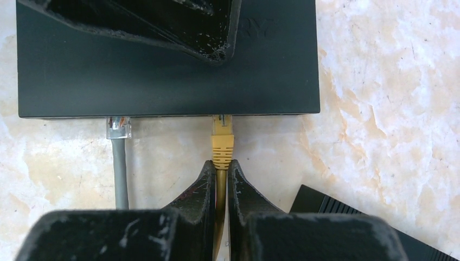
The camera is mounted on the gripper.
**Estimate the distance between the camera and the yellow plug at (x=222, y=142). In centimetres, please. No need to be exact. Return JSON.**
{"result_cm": 14}

